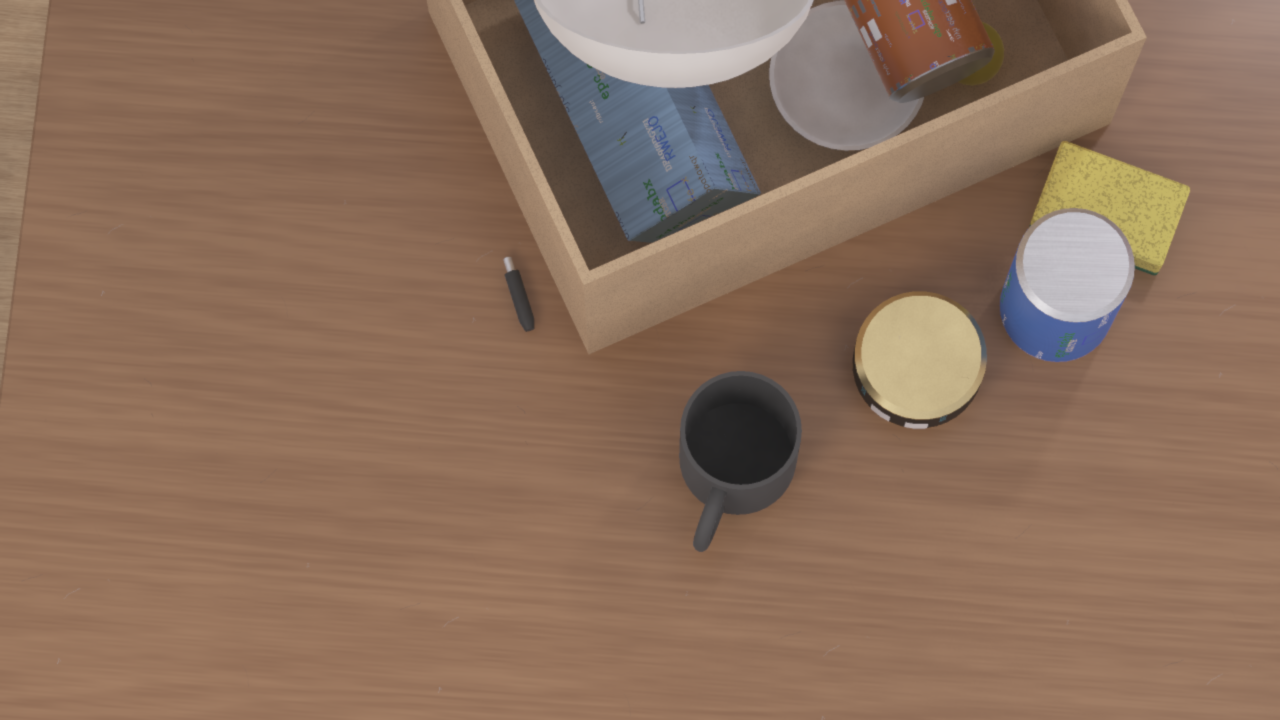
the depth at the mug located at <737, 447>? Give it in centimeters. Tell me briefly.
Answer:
Roughly 220 centimeters from the viewpoint.
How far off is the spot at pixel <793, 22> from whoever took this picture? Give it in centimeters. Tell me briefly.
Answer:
Its depth is about 207 centimeters.
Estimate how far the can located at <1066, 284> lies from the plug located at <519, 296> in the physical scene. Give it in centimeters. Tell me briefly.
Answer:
About 36 centimeters, straight-line.
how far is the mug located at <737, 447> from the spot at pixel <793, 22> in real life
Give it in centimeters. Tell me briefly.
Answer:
I'd say 29 centimeters.
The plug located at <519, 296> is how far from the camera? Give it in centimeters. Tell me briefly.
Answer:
Maybe 222 centimeters.
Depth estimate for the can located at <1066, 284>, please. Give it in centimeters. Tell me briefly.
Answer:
About 211 centimeters from the camera.
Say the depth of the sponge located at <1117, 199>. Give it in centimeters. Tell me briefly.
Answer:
Its depth is about 221 centimeters.
